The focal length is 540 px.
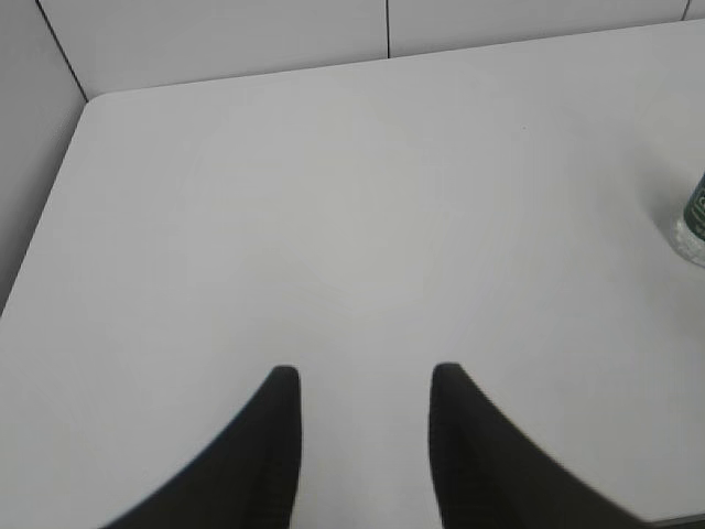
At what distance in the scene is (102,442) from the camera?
15.28 inches

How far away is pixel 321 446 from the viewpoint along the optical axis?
370 mm

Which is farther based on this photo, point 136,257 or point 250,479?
point 136,257

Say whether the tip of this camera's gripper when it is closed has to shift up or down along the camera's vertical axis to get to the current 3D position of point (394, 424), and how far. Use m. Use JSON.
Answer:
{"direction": "down", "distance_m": 0.088}

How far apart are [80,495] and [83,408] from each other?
0.220 feet

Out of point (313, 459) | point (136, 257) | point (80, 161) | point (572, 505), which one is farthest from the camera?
point (80, 161)

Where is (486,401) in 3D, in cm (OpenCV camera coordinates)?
(2.4, 2.8, 9.9)

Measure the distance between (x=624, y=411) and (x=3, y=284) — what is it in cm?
54.1

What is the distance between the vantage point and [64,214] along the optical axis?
560 mm

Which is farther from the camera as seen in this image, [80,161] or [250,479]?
[80,161]

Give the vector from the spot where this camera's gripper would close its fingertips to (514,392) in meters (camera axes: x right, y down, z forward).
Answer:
(0.111, 0.067, 0.261)

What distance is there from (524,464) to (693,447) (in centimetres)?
33.3

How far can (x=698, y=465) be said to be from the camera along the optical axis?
0.33 meters

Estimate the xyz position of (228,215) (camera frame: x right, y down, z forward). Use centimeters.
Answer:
(-12.3, -3.1, 53.7)

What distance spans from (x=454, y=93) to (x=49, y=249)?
1.526 feet

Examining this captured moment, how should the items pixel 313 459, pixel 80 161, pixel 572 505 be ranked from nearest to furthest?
1. pixel 572 505
2. pixel 313 459
3. pixel 80 161

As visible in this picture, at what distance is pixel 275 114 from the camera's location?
25.61 inches

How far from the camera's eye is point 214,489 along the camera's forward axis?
74mm

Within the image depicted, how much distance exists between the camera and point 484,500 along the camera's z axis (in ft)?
0.26

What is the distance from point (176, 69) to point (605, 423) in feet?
1.98

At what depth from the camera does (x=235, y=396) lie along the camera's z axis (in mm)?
404

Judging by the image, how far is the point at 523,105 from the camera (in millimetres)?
610

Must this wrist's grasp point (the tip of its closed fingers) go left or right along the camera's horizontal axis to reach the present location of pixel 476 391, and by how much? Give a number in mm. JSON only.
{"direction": "right", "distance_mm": 21}

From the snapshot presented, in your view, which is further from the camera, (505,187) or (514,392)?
(505,187)

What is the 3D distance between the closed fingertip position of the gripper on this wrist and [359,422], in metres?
0.27

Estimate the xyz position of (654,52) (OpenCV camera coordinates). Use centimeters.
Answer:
(36.2, -23.3, 65.6)

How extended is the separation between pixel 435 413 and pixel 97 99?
72.3 centimetres
